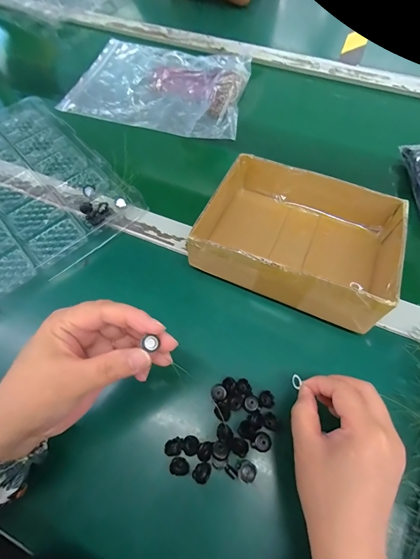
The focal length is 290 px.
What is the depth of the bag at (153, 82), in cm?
51.4
